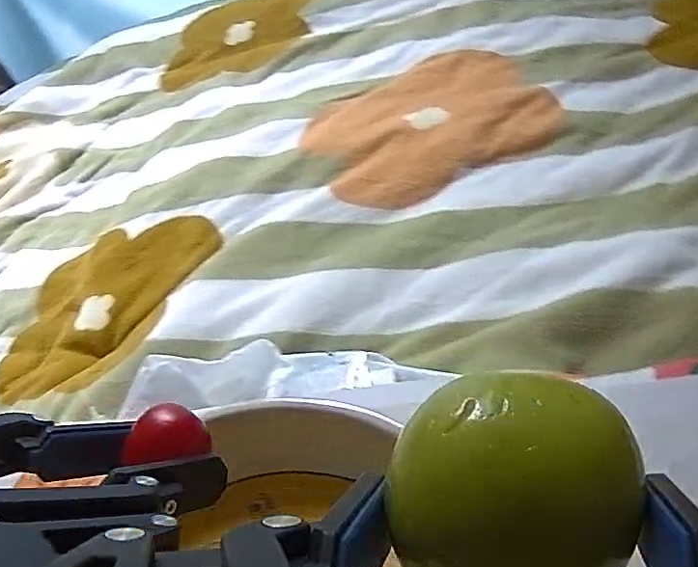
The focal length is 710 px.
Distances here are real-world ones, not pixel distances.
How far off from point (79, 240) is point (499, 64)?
1.776 feet

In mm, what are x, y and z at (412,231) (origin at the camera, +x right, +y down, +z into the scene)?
(57, -47, 649)

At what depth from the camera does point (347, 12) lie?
99.3cm

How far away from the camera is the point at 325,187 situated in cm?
72.3

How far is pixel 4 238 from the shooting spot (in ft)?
3.02

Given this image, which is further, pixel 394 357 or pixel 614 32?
pixel 614 32

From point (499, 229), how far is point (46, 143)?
2.521 ft

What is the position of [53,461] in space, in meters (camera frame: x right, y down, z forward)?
(-0.101, 0.056, 0.221)

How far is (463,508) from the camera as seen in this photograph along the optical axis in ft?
0.37

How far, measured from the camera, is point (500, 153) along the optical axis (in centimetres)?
68.8

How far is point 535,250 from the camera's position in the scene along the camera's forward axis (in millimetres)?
583

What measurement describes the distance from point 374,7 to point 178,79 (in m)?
0.31

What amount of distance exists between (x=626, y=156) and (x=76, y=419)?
55.5 centimetres

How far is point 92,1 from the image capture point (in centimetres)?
146.1

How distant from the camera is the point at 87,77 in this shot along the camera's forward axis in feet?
3.81

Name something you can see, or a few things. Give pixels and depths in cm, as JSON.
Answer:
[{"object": "bowl", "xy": [297, 425], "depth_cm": 27.2}, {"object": "tomato", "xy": [167, 435], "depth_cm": 23.6}]

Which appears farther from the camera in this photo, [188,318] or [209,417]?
[188,318]

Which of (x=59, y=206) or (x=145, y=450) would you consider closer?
(x=145, y=450)
